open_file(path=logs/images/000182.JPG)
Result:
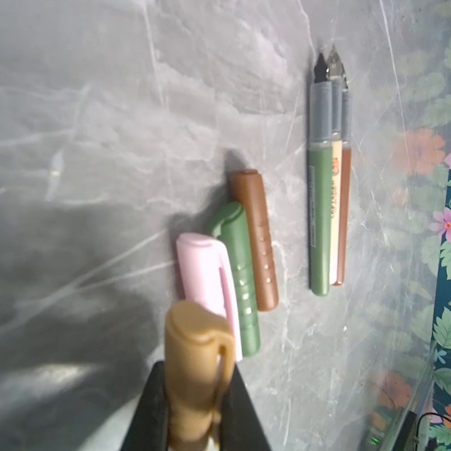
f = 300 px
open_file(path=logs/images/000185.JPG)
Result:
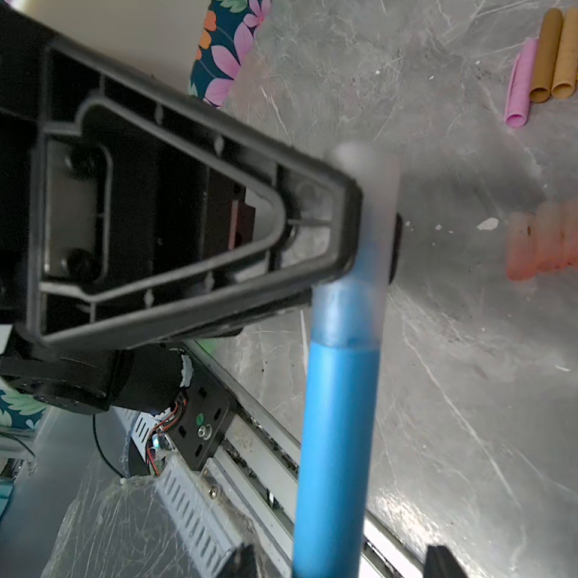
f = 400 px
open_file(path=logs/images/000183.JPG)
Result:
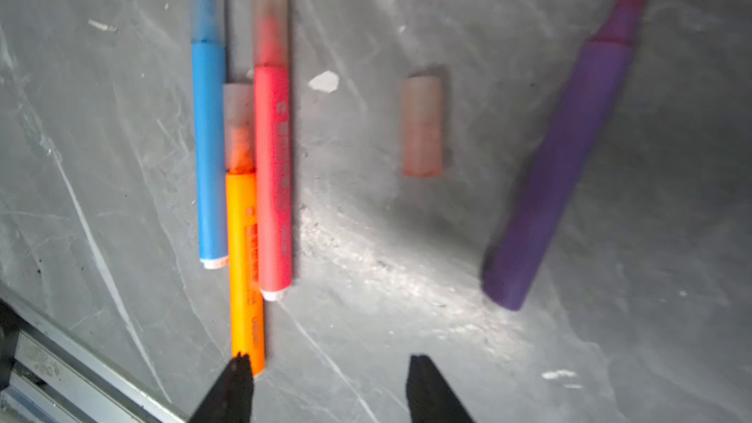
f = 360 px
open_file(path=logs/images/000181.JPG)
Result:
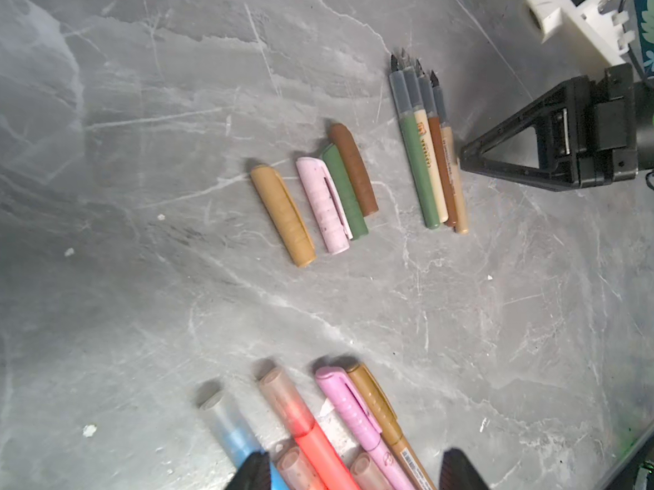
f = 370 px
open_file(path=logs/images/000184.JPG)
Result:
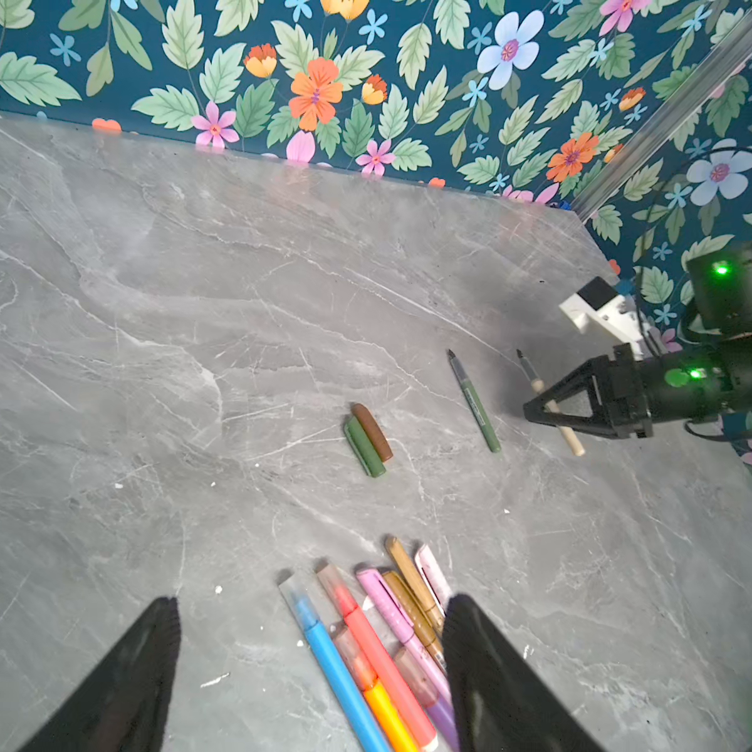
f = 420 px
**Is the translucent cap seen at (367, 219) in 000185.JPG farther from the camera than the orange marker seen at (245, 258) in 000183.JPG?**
no

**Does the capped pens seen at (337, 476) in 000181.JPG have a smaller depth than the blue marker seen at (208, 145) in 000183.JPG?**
no

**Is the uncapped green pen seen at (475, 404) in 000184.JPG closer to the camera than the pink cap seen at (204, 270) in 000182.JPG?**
no

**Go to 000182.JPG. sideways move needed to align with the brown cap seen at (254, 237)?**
right 0.9 in

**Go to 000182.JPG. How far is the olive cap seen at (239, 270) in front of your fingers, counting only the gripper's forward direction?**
1.1 in

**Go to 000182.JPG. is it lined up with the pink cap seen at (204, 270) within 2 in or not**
yes

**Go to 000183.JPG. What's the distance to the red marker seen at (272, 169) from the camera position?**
6.2 in

